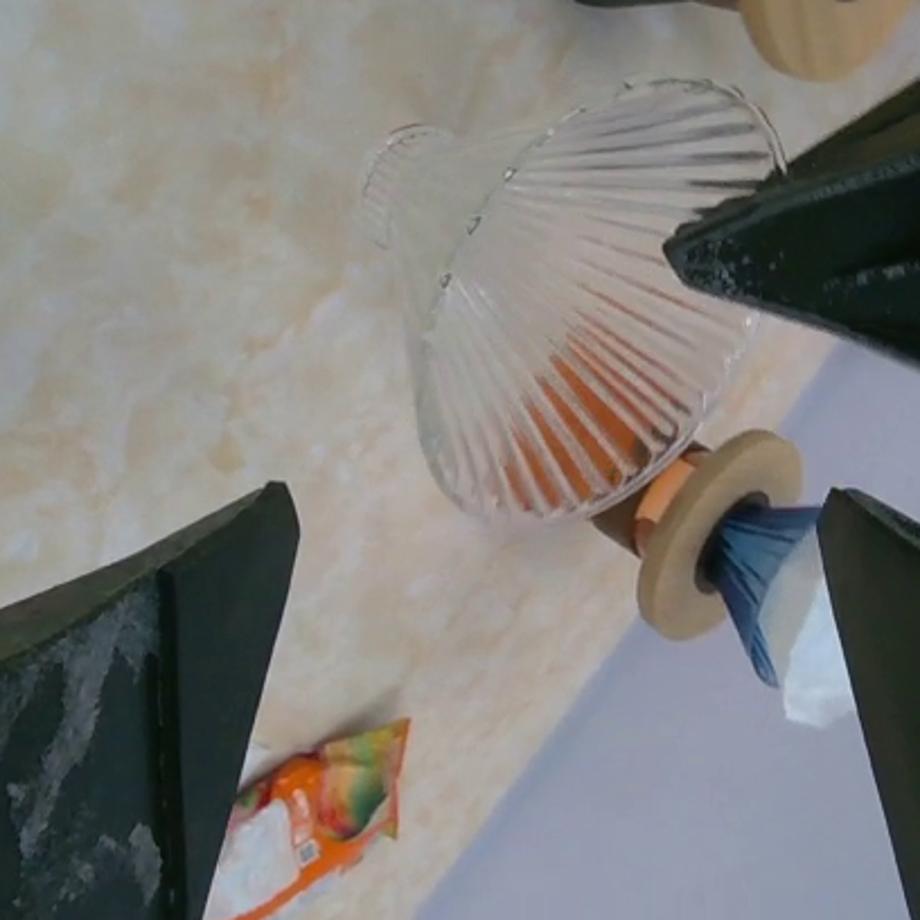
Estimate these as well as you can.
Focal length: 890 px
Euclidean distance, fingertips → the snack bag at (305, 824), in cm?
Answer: approximately 43.6 cm
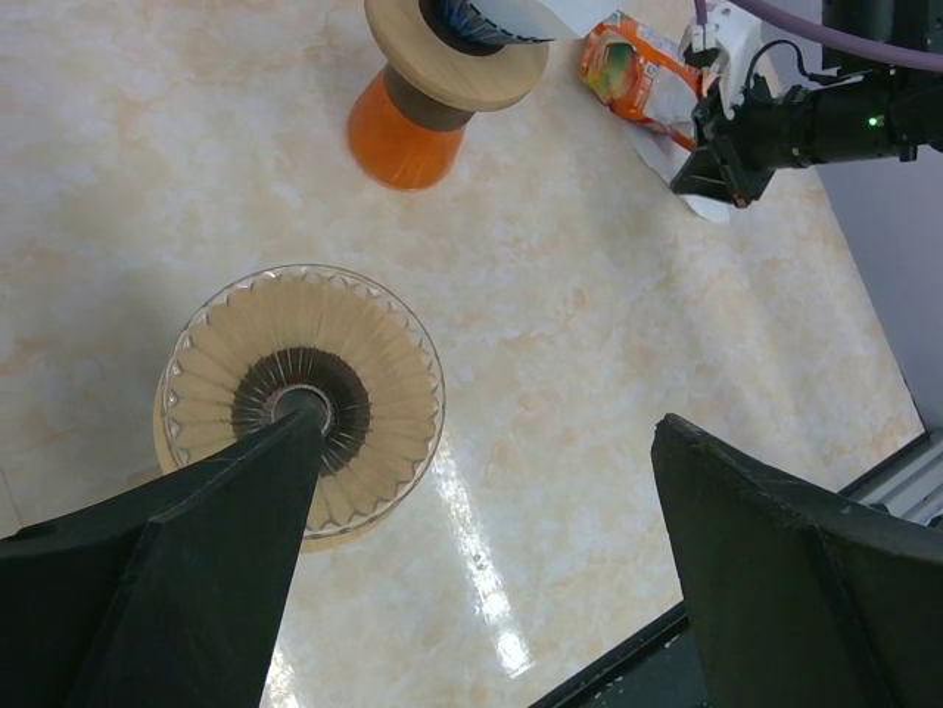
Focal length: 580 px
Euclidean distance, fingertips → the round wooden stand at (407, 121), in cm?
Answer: approximately 30.9 cm
